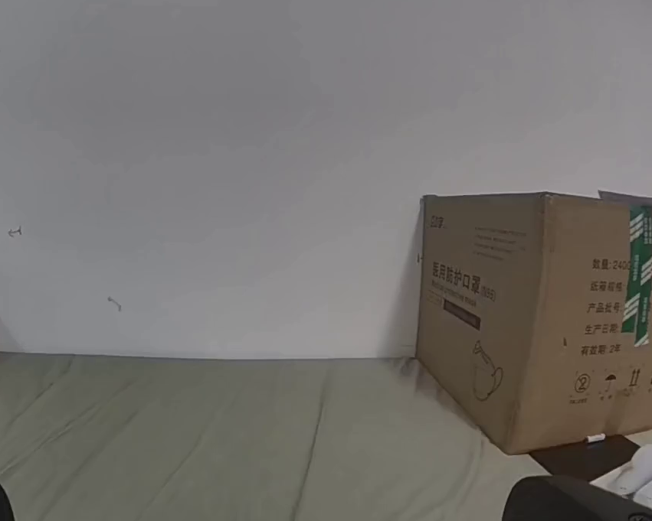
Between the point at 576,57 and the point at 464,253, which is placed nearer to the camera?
the point at 464,253

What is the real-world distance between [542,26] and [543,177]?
539mm

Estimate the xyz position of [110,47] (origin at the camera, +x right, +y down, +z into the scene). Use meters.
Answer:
(-0.618, -0.653, 1.091)

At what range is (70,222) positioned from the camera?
1131 mm

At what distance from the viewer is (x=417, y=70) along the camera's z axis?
124.5 centimetres

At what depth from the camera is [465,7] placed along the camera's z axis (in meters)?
1.24

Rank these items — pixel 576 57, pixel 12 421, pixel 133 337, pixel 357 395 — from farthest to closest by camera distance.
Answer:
pixel 576 57, pixel 133 337, pixel 357 395, pixel 12 421

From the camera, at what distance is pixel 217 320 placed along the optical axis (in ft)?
4.05

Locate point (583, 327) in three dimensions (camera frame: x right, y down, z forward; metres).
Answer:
(0.495, 0.119, 0.740)

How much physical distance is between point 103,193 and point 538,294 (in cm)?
113.4

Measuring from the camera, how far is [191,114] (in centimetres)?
115.9

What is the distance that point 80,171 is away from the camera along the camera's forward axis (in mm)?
1120

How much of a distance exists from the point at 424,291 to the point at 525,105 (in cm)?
70.7

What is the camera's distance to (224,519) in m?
0.54

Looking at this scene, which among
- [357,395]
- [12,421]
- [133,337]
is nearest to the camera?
[12,421]

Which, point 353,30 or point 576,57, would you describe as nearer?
point 353,30

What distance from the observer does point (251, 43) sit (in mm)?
1162

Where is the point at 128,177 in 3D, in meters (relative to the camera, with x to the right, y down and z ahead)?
(-0.562, -0.247, 1.149)

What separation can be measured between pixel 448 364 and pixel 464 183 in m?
0.56

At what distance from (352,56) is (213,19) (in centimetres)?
42.7

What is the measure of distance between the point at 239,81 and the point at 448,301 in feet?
2.75

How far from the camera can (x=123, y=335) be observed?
1.19 meters
